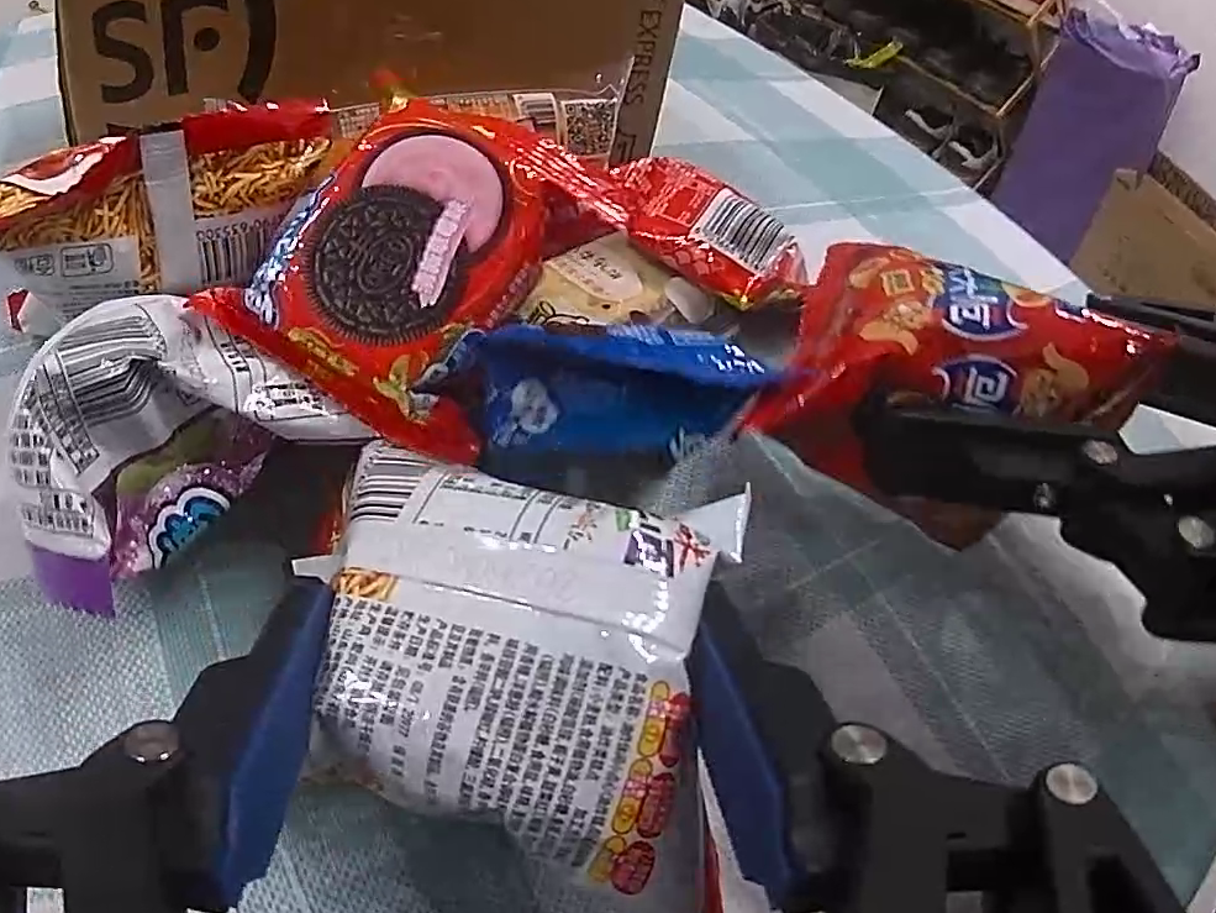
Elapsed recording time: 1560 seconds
I want to know how far the red Oreo bag near (405,255) is from the camera. I'd estimate 142 millimetres.
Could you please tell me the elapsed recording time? 1560 seconds.
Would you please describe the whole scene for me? Several colourful snack packages are piled on a table with a checked cloth, in front of a brown cardboard box. Black gripper parts reach in from the edges, and a pair of jaws with blue inner faces is around a white package in the foreground. A rack and a purple bag-like object can be seen in the background.
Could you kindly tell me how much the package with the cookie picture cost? I'm sorry, but the photo doesn't show what it cost, so I can't tell.
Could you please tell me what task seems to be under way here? A gripper seems to be picking up a packaged snack from a pile on a table.
